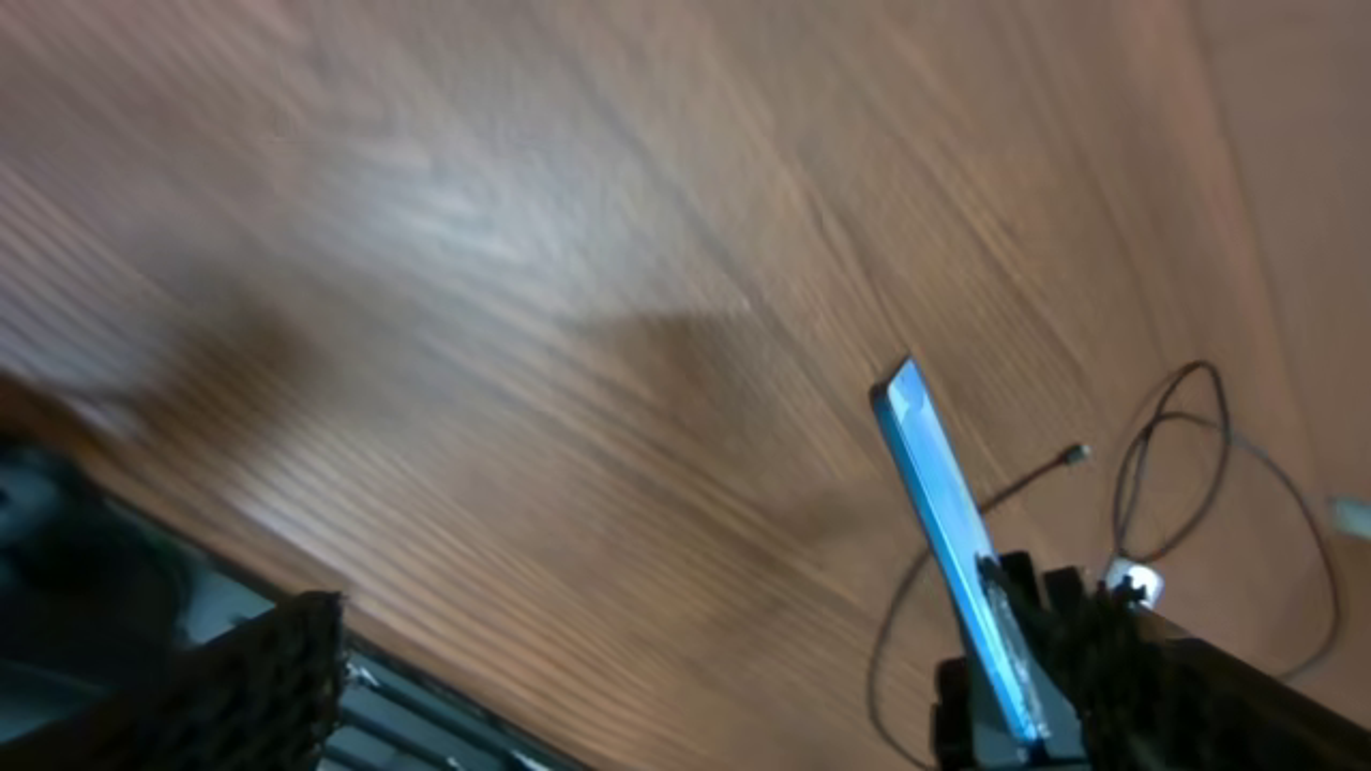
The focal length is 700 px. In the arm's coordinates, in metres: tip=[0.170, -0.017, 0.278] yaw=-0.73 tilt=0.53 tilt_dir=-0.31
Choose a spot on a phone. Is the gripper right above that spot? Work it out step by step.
Phone: pixel (902, 399)
Going straight down, the gripper lands at: (409, 323)
Offset right in the image ~ 0.161 m
Offset up in the image ~ -0.014 m
Image right, in the arm's axes = (cos(yaw), sin(yaw)) = (cos(-0.73), sin(-0.73)) = (0.745, -0.667)
Image up, in the arm's axes = (-sin(yaw), cos(yaw)) = (0.667, 0.745)
Move = offset right * image right + offset up * image up = 0.161 * (0.745, -0.667) + (-0.014) * (0.667, 0.745) = (0.111, -0.118) m
Target = tip + move = (0.170, -0.017) + (0.111, -0.118) = (0.281, -0.135) m
Distance to move = sqrt(0.111**2 + (-0.118)**2) = 0.162 m
Lined up (within 0.02 m)? 0.162 >= 0.02, so no
